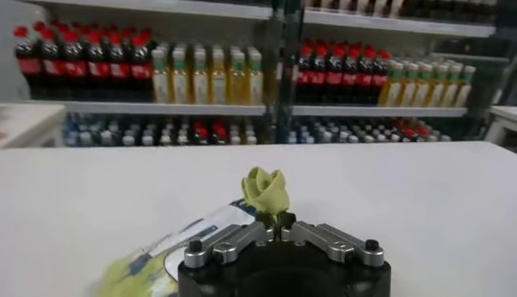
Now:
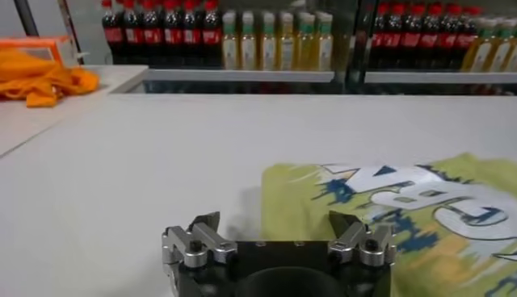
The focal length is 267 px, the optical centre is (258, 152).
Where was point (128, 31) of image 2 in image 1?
[46, 62]
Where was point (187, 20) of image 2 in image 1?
[114, 54]
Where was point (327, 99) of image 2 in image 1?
[237, 151]
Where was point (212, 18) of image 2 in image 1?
[141, 53]
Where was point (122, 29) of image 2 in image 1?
[39, 60]
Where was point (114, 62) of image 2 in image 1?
[31, 95]
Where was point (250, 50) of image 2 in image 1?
[182, 84]
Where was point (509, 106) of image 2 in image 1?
[395, 155]
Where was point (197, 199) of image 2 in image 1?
out of view
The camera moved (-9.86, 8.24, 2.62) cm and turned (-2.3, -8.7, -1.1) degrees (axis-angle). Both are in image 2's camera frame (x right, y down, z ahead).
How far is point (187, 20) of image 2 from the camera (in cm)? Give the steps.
In image 1: (114, 54)
Lens distortion: small
With the camera's turn undone = (114, 54) rotated by (2.3, 8.7, 1.1) degrees = (163, 46)
Parallax in y = 46 − 20 = 26 px
Pixels from centre = 46 − 152 = -106 px
Depth = (focal length × move down − pixels from centre × move ahead) / parallax = (267 × 8.24 − (-106) × 2.62) / 26 = (2200.08 − (-277.72)) / 26 = 2477.8 / 26 = 95.3 cm
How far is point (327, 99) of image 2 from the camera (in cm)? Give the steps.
In image 1: (237, 151)
Lens distortion: small
With the camera's turn undone = (237, 151) rotated by (2.3, 8.7, 1.1) degrees = (278, 140)
Parallax in x = 278 − 327 = -49 px
Pixels from centre = 278 − 258 = 20 px
Depth = (focal length × move right − pixels from centre × move ahead) / parallax = (267 × (-9.86) − 20 × 2.62) / (-49) = (-2632.62 − 52.4) / (-49) = -2685.02 / (-49) = 54.8 cm
